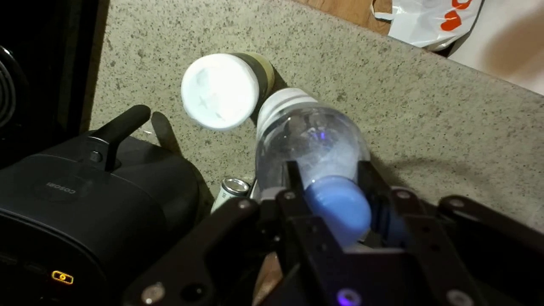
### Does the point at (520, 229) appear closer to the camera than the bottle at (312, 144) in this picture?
yes

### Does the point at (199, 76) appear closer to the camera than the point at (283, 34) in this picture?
yes

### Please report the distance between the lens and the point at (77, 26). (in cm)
50.7 centimetres

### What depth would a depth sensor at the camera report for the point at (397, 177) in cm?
57.4 centimetres

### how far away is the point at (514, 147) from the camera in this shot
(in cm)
53.7 centimetres

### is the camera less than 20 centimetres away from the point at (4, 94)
no

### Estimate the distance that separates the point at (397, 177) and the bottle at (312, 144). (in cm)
44.5 centimetres

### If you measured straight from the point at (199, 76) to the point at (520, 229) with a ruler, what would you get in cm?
30.4 centimetres

